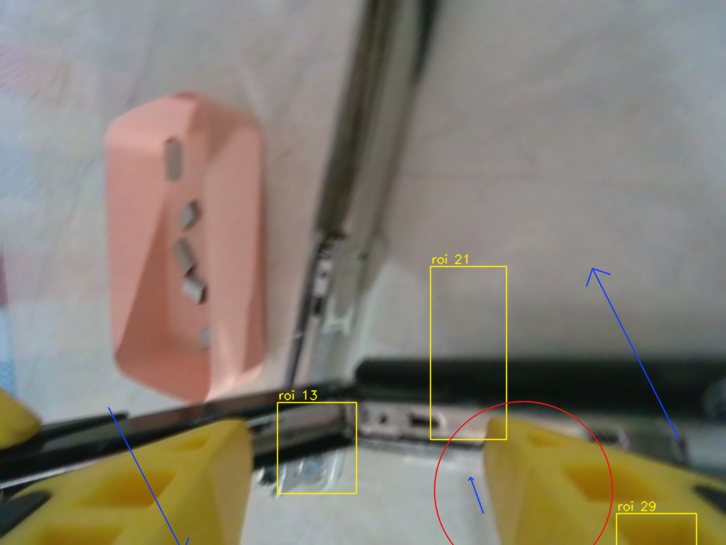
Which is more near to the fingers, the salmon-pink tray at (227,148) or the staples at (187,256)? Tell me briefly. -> the salmon-pink tray
